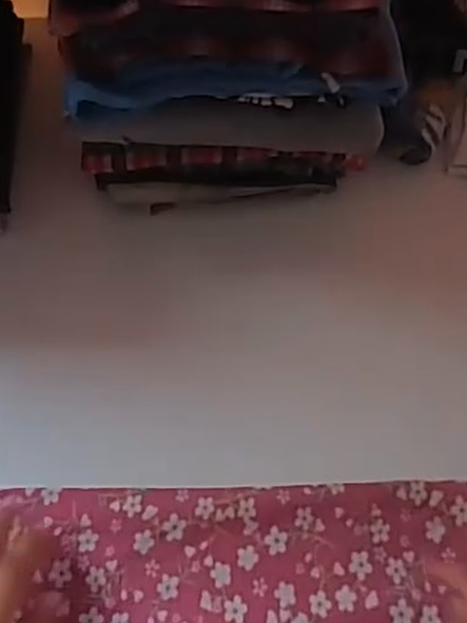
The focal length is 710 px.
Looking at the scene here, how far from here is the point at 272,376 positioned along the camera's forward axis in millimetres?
686

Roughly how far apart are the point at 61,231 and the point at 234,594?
0.325m

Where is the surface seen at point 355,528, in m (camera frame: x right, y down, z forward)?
(0.086, 0.151, 0.526)

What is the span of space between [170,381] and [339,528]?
0.720 feet

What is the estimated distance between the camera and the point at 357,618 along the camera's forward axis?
19.66 inches

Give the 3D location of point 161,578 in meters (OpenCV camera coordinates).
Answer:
(-0.050, 0.180, 0.509)

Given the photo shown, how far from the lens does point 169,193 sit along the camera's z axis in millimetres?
616

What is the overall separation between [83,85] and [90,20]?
50mm

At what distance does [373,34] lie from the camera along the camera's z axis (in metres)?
0.517

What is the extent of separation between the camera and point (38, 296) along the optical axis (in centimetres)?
63.2

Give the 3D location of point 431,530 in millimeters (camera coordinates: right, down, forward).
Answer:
(138, 150, 522)

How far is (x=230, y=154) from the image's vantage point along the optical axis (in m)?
0.597

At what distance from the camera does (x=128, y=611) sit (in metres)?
0.497

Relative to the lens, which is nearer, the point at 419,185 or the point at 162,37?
the point at 162,37

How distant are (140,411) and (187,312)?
0.338 ft

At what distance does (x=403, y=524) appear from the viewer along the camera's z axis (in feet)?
1.725

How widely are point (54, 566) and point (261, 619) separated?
0.144 m

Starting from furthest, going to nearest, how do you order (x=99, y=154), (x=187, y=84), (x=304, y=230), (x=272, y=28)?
(x=304, y=230) > (x=99, y=154) > (x=187, y=84) > (x=272, y=28)

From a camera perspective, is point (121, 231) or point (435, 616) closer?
point (435, 616)

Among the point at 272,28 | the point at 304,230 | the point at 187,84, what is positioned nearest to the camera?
the point at 272,28

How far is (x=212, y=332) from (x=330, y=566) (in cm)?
23.5

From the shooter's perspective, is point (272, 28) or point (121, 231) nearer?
point (272, 28)

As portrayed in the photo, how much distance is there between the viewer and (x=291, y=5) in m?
0.460
